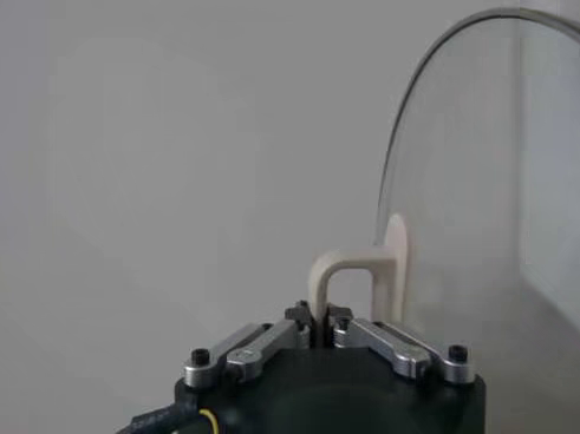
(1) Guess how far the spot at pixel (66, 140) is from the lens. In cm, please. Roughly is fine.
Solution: 55 centimetres
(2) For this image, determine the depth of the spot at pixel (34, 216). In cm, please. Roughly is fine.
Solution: 58 centimetres
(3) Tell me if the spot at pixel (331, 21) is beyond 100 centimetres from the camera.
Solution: no
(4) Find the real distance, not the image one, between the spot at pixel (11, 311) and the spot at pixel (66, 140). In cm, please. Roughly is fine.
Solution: 31 centimetres
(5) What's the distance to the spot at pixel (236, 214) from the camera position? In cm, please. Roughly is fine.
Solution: 55 centimetres
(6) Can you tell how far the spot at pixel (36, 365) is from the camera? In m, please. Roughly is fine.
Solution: 0.65 metres
